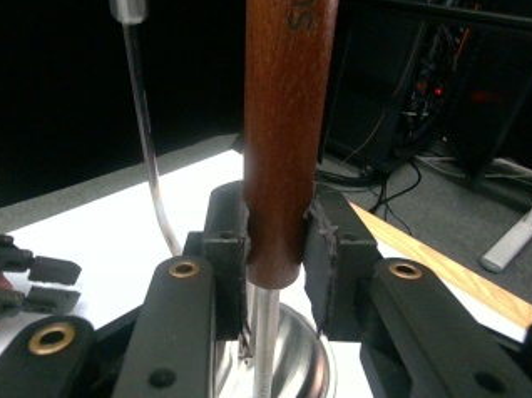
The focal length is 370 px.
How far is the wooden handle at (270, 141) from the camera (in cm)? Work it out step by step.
True span ~ 1.7 cm
Opposite edges: (244, 140), (318, 143)
Span in pixels = sqrt((318 - 244)**2 + (143 - 140)**2) = 74 px
Depth = focal length * true span / span in pixels = 370 * 1.7 / 74 = 8.5 cm
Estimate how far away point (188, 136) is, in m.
1.60
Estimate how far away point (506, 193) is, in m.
1.67
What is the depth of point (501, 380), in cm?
4.8
